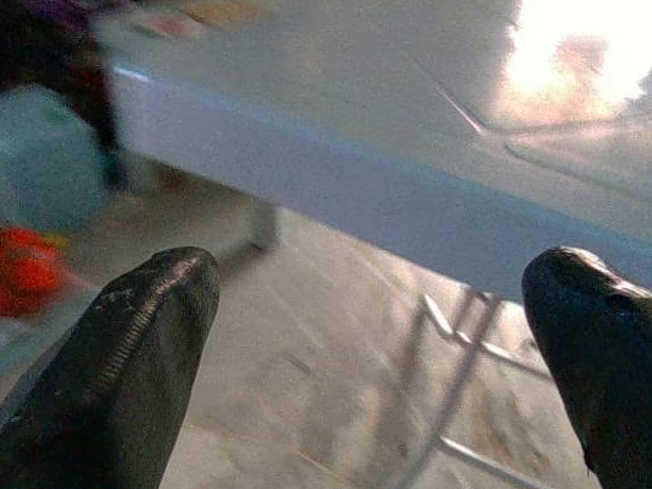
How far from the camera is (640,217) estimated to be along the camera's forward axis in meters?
0.177

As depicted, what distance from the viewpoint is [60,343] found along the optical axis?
7.4cm

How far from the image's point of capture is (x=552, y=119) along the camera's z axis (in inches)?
9.67

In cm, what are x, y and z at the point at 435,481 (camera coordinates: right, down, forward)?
(18.8, 40.3, 84.1)

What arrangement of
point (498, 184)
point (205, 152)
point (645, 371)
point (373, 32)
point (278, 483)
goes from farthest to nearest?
point (278, 483)
point (373, 32)
point (205, 152)
point (498, 184)
point (645, 371)

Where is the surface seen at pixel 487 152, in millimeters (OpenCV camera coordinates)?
(69, -39, 212)

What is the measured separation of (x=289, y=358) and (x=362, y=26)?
77.7 centimetres

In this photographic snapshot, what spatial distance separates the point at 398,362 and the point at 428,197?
0.874 m

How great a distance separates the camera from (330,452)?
0.869m

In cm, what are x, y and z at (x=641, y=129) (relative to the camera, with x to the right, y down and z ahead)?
(16.0, -5.8, 24.6)

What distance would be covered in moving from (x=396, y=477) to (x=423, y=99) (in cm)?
76.3

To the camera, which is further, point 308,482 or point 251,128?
point 308,482

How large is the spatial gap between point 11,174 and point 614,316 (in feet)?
4.008

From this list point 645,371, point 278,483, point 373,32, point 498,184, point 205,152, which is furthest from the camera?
point 278,483

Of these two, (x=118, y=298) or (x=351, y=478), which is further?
(x=351, y=478)

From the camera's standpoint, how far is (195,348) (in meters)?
0.090

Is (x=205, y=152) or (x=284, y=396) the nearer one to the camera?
(x=205, y=152)

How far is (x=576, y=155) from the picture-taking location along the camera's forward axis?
0.219m

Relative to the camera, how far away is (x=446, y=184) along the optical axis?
0.643 feet

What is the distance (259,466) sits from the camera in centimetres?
84.4

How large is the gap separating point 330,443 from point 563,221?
0.792 m

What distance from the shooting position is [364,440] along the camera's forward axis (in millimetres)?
888

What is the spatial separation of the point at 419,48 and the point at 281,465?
74.4cm
